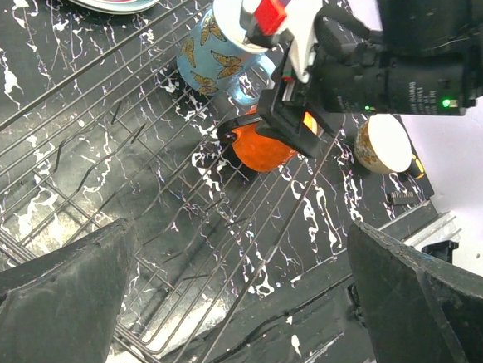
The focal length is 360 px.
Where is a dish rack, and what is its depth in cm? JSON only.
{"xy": [106, 154], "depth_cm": 42.7}
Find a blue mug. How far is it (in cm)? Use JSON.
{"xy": [217, 56], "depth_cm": 42.4}
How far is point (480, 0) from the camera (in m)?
0.20
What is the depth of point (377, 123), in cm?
64.3
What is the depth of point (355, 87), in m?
0.27
